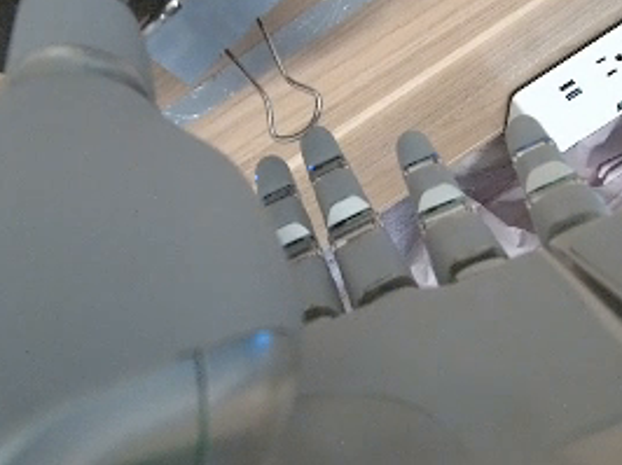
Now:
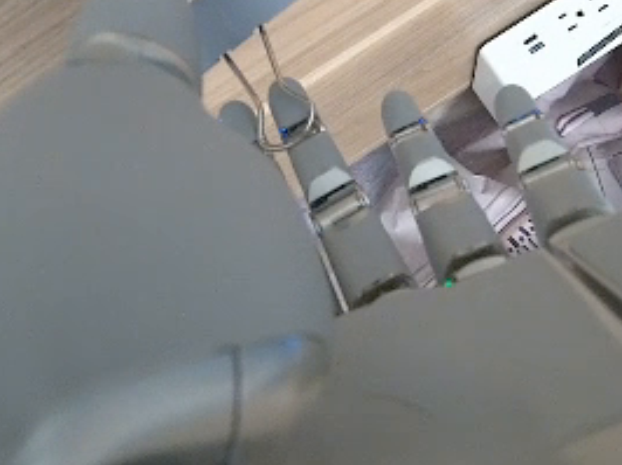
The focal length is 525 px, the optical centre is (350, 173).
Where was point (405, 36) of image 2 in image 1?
[434, 88]
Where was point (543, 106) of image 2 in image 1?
[582, 151]
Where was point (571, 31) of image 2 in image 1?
[611, 76]
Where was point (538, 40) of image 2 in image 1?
[575, 86]
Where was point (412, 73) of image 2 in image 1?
[443, 122]
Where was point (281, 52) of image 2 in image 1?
[304, 112]
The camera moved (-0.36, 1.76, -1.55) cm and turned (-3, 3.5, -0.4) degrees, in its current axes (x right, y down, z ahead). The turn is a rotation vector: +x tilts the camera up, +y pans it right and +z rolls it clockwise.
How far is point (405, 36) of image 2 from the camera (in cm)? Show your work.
Match in image 1: (434, 88)
Lens distortion: small, but non-square pixels can throw off triangulation
Estimated depth: about 36.6 cm
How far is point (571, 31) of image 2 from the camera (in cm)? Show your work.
Match in image 1: (611, 76)
Lens distortion: small, but non-square pixels can throw off triangulation
Estimated depth: about 43.2 cm
